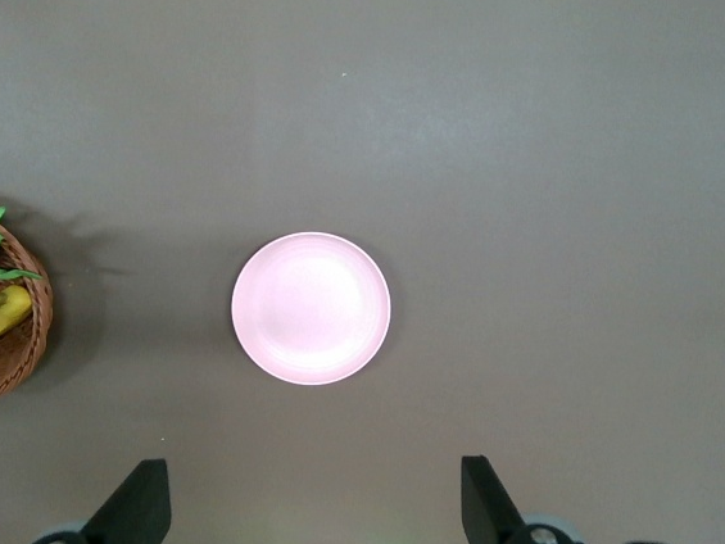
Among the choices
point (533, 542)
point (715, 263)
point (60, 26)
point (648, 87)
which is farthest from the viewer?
point (715, 263)

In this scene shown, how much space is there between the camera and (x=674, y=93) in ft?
2.022

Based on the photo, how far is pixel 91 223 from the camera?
1.961 ft

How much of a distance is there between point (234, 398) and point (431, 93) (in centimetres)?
46.0

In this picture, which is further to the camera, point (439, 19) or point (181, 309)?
point (181, 309)

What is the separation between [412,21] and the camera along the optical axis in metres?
0.581

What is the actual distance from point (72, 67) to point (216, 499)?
1.906 feet

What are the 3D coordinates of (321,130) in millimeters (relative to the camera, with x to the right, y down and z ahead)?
(-49, -169, 597)

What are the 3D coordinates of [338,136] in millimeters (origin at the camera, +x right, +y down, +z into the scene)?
(-30, -162, 599)

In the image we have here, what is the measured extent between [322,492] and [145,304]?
13.86 inches

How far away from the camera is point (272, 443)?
0.667 metres

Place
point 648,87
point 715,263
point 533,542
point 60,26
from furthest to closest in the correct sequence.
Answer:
point 715,263, point 648,87, point 60,26, point 533,542

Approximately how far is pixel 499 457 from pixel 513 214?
337mm

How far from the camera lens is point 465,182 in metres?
0.619

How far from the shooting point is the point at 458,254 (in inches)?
25.03

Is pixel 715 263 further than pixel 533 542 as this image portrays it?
Yes

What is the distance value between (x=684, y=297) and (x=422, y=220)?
36.9cm

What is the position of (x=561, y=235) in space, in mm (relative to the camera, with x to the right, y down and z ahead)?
(253, -46, 640)

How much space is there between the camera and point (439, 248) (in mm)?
632

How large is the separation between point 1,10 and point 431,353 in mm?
646

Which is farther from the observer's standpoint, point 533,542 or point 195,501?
point 195,501

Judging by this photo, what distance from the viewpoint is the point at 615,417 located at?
0.693m

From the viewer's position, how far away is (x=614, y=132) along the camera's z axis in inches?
24.42
